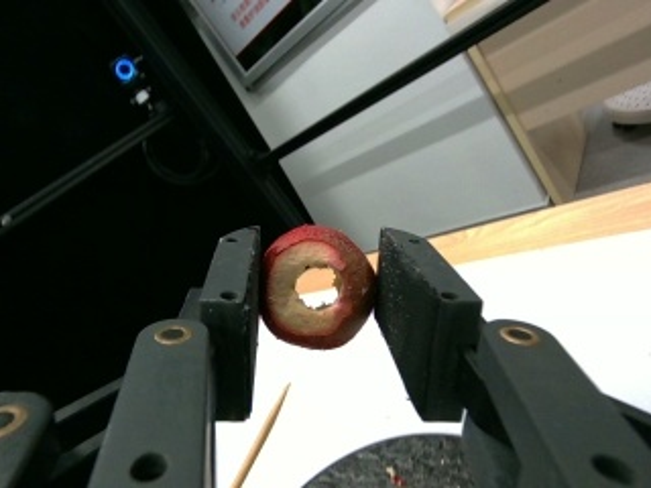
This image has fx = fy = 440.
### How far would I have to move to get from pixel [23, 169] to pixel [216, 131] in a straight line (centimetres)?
About 61.5 cm

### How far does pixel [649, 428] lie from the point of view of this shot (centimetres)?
About 6.7 cm

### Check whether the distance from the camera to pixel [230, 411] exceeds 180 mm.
No

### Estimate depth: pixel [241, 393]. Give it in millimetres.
About 78 mm

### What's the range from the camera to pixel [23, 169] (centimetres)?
About 119.7 cm

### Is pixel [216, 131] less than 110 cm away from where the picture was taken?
No

